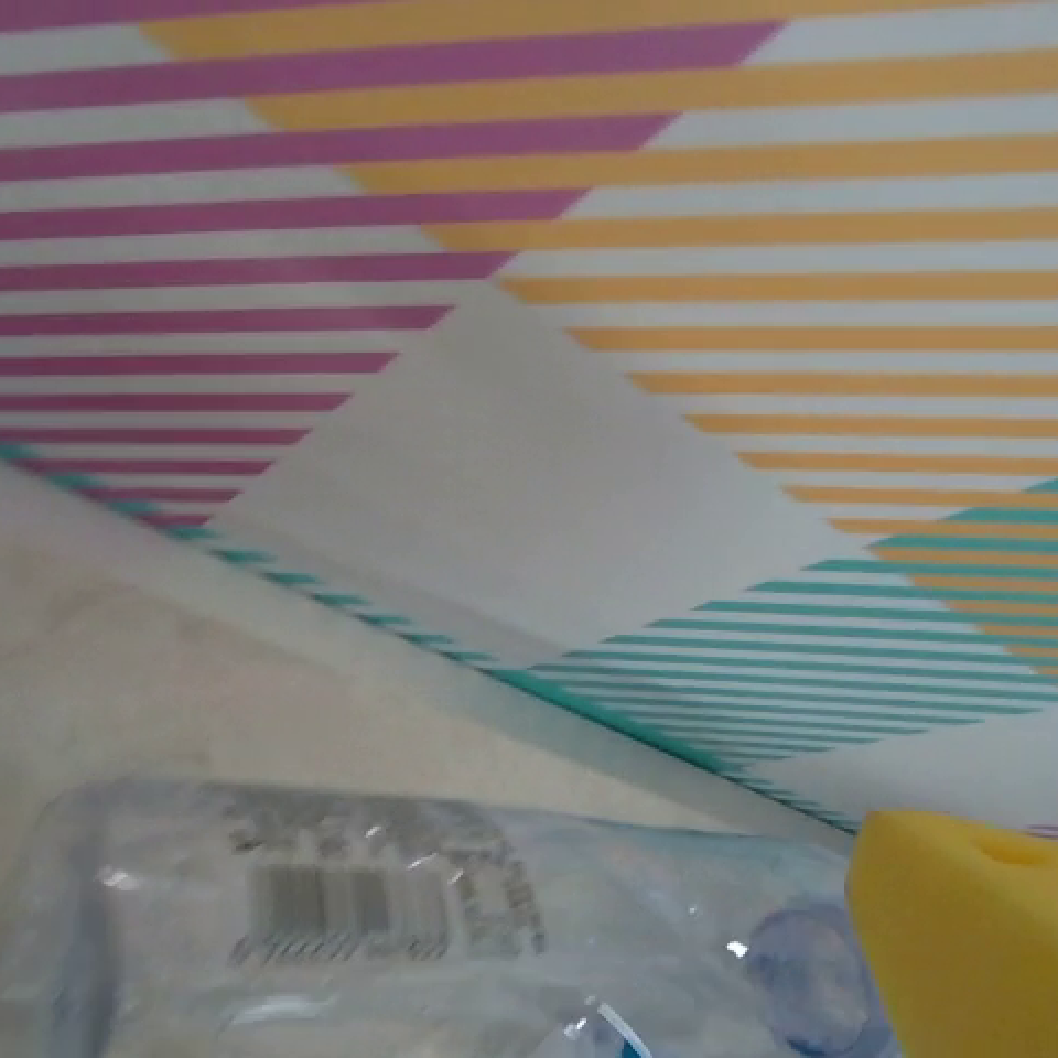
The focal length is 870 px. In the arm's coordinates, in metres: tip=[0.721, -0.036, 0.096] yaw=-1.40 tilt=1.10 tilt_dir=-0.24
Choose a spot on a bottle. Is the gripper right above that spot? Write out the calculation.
Bottle: pixel (212, 920)
Where the gripper would land: (286, 883)
Offset right in the picture ≈ -0.009 m
Offset up in the picture ≈ -0.005 m
Picture right, in the arm's axes = (cos(yaw), sin(yaw)) = (cos(-1.40), sin(-1.40)) = (0.170, -0.985)
Picture up, in the arm's axes = (-sin(yaw), cos(yaw)) = (0.985, 0.170)
Move = offset right × picture right + offset up × picture up = -0.009 × (0.170, -0.985) + (-0.005) × (0.985, 0.170) = (-0.006, 0.008) m
Target = tip + move = (0.721, -0.036) + (-0.006, 0.008) = (0.715, -0.028) m
Distance to move = √((-0.006)² + 0.008²) = 0.010 m
Lined up (within 0.02 m)? 0.010 < 0.02, so yes
